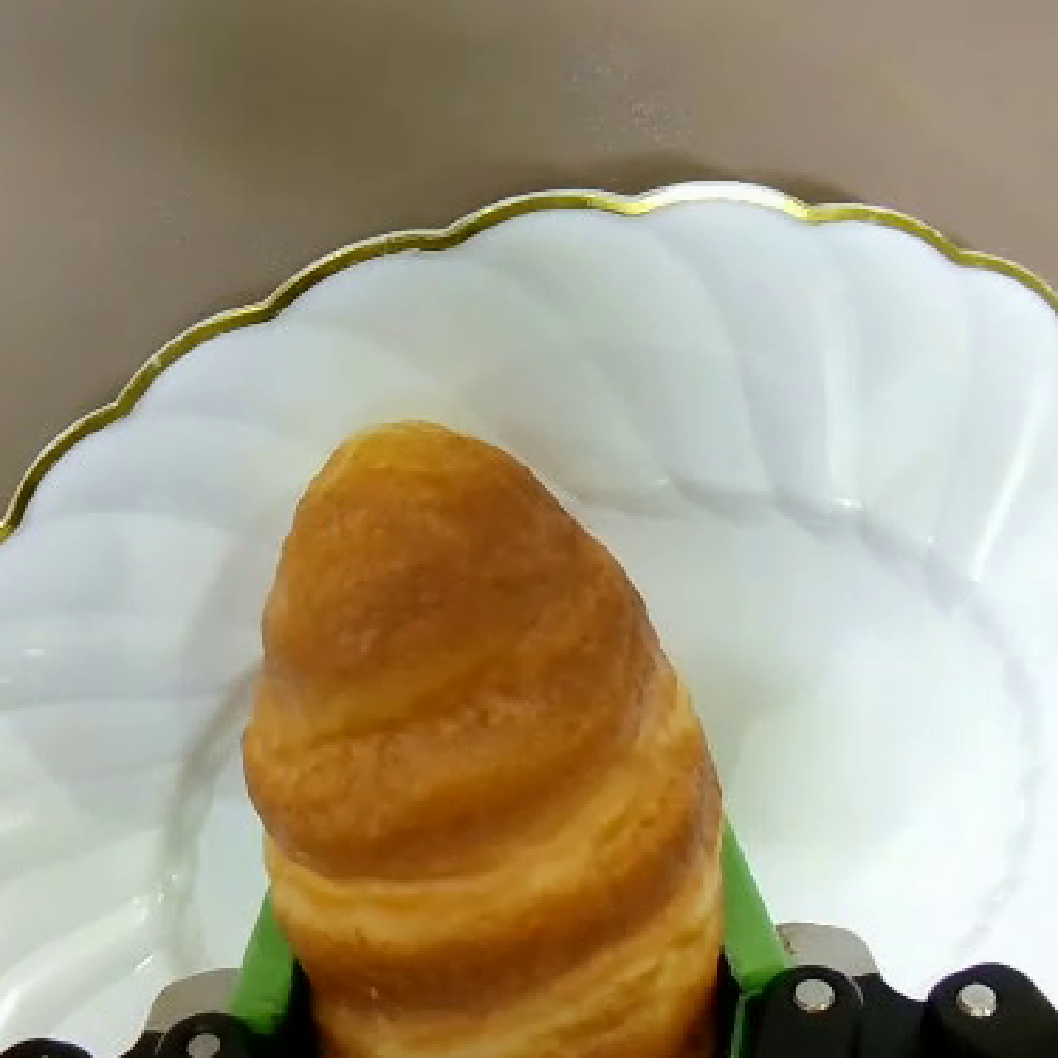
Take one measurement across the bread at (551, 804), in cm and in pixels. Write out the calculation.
Physical size ≈ 4.9 cm
Endpoints: (269, 862), (712, 771)
Apparent size = √((712 - 269)² + (862 - 771)²) = 452 px
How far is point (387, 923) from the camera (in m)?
0.102
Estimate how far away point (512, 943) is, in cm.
10.0
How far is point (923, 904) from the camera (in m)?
0.160
